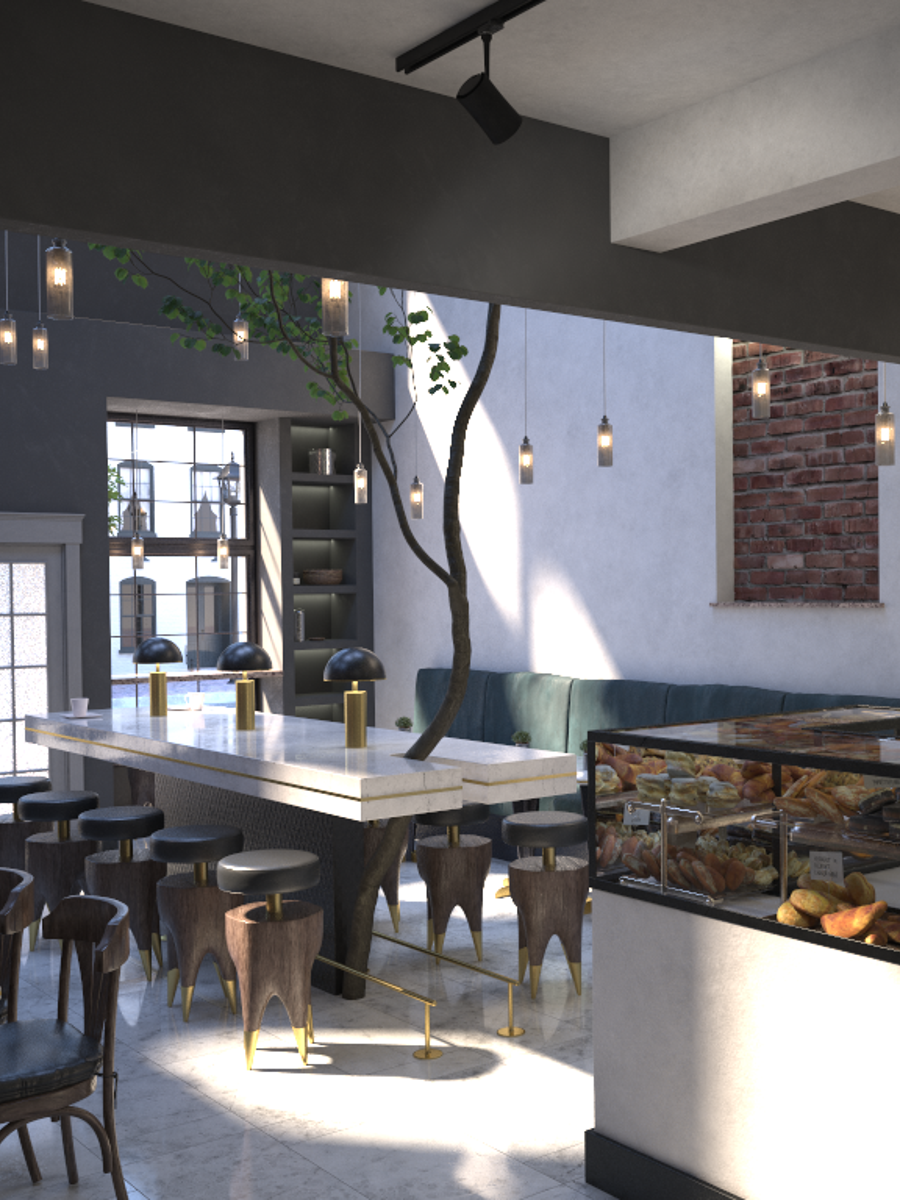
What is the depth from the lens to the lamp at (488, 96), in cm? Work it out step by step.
Edges: (480, 34), (516, 132)
Actual span across the view ≈ 23.3 cm
Span in pixels = √((516 - 480)² + (132 - 34)²) = 104 px
Focal length ≈ 1390 px
Depth = focal length · actual span / span in pixels = 1390 · 23.3 / 104 = 311.4 cm
